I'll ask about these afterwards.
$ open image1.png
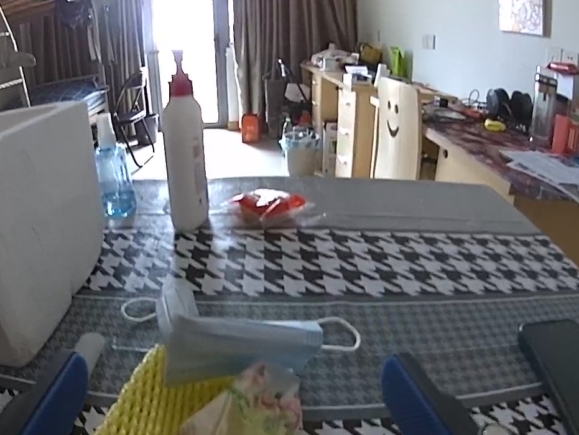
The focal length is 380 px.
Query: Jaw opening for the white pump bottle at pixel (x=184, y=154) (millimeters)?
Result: 41 mm.
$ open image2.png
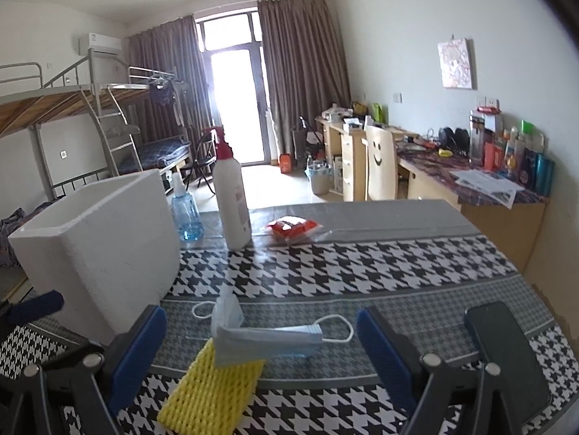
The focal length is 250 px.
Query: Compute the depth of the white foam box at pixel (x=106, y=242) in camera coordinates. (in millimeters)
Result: 210 mm.
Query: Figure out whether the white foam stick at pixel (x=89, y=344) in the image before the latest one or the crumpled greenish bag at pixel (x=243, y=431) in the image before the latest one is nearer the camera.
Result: The crumpled greenish bag.
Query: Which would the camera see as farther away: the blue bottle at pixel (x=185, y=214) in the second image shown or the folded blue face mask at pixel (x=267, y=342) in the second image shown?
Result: The blue bottle.
